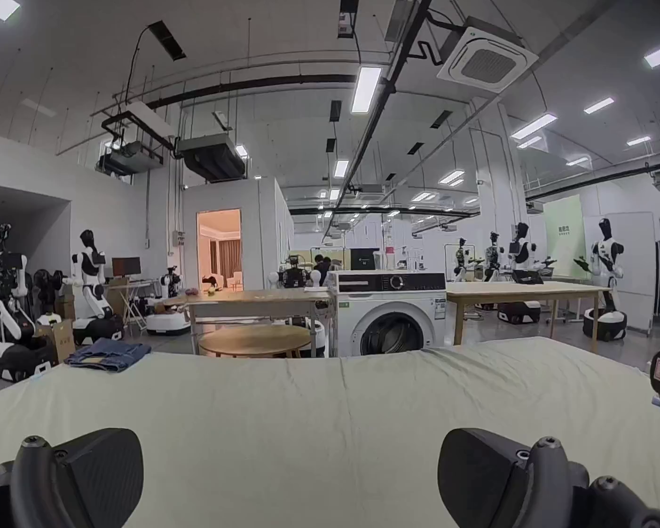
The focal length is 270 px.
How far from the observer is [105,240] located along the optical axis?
3953 millimetres

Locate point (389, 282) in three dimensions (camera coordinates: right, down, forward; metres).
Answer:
(0.294, 0.088, 1.305)

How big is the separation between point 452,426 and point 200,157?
18.707 feet

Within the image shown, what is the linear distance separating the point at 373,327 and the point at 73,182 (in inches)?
208.97

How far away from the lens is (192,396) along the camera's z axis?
0.53 m

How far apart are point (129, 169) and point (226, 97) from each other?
2.89 m

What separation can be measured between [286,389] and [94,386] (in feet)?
1.77

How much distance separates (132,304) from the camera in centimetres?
345.9

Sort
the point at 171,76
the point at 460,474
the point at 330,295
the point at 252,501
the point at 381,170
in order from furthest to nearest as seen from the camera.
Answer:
the point at 381,170, the point at 171,76, the point at 330,295, the point at 252,501, the point at 460,474

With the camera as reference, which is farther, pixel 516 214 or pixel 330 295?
pixel 516 214

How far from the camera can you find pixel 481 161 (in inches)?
240.51

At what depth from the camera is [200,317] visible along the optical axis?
4.676 feet

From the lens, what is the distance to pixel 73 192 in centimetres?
312.1

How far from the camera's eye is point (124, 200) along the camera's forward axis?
462.4 cm

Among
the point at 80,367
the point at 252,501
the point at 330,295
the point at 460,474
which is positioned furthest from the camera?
the point at 330,295

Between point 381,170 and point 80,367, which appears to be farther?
point 381,170

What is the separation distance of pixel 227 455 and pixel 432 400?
44.9 cm

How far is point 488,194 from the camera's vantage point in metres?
6.03

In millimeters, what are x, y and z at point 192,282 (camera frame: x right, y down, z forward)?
(-3345, 391, 5951)

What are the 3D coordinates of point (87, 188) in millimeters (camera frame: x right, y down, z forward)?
(-4391, -1631, 3483)

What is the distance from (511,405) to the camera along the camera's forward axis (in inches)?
18.06

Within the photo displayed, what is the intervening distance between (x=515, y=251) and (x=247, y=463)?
15.231ft

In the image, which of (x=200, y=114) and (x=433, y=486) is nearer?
(x=433, y=486)
